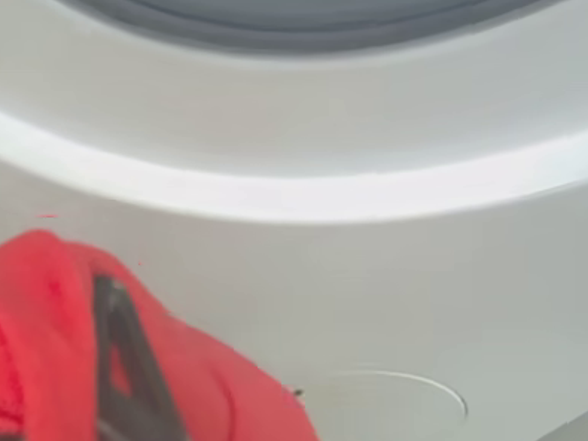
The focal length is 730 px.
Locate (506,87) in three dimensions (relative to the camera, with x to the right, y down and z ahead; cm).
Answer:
(8.2, -5.3, 33.2)

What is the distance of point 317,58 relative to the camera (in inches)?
12.52

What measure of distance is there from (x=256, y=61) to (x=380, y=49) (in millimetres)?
48

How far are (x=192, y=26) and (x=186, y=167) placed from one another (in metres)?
0.075

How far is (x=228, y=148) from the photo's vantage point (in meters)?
0.349

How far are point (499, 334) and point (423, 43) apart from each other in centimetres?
18.3

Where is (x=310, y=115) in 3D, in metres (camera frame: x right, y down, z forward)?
(0.005, -0.046, 0.339)

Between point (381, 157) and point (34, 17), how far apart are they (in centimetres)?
16.6

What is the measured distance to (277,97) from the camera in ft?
1.085

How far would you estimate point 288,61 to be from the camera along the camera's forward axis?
318 millimetres

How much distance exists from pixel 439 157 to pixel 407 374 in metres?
0.159

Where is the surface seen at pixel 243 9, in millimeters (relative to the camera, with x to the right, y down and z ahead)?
(-21, -82, 297)

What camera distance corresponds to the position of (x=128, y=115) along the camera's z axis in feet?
1.088

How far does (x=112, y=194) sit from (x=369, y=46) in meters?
0.129

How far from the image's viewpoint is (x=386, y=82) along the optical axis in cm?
32.8

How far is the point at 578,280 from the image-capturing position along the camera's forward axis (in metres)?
0.394

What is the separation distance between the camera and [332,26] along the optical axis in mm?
304

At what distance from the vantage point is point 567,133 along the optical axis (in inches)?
13.59
